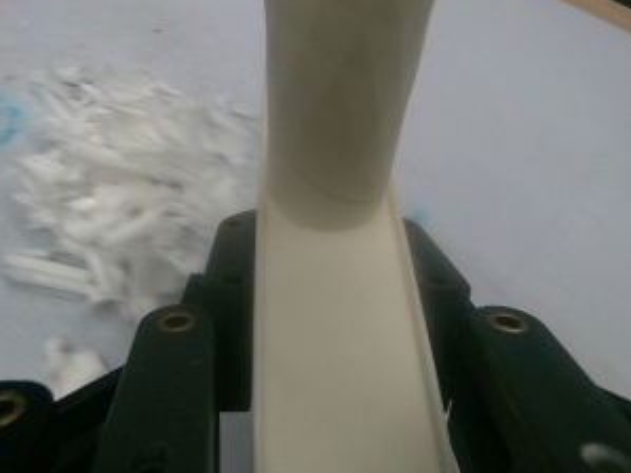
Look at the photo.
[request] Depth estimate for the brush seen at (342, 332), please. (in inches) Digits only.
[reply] 3.1
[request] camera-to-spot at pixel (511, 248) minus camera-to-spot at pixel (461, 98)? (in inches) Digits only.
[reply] -2.3
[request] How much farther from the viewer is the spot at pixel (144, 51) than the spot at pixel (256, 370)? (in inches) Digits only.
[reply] 6.7
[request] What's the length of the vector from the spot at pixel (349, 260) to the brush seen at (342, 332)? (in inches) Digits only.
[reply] 0.6
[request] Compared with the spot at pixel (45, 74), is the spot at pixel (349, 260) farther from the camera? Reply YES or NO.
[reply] NO
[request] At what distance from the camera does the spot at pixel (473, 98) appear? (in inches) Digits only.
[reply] 10.7
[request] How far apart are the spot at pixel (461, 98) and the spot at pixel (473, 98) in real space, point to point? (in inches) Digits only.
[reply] 0.3
